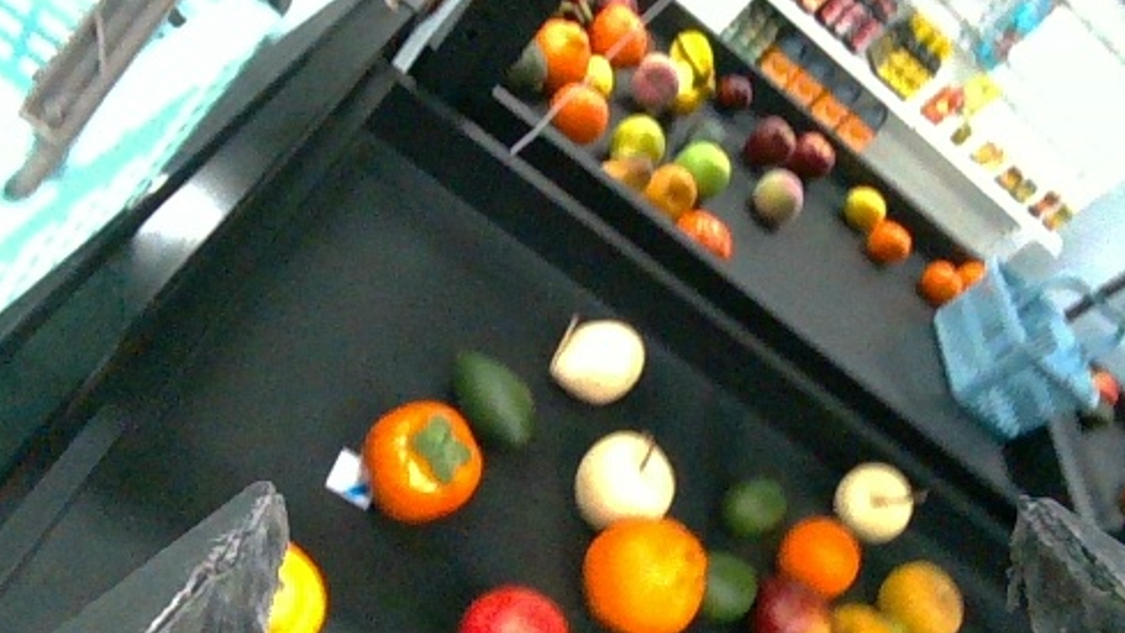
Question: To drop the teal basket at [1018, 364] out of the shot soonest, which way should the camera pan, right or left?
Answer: left

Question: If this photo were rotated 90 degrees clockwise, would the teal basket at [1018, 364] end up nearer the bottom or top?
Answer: bottom

